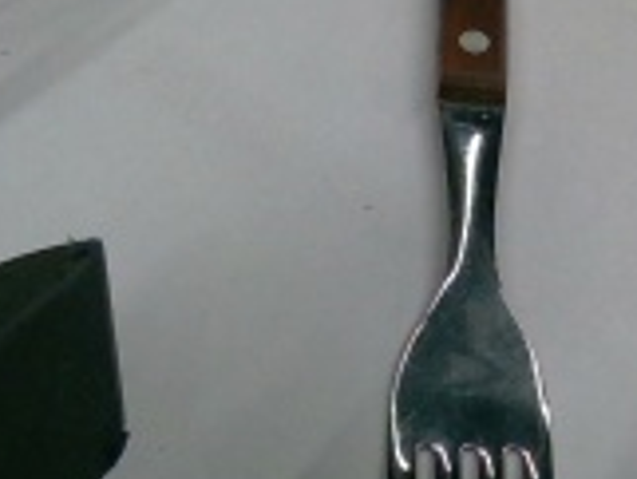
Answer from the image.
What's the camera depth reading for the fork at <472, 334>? about 13.6 cm
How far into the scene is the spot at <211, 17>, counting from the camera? about 17.9 cm
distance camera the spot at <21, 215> about 15.5 cm
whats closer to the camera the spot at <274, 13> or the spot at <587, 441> the spot at <587, 441>
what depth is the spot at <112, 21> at about 18.0 cm
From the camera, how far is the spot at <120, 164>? about 15.9 cm
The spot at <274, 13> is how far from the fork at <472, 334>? about 8.2 cm
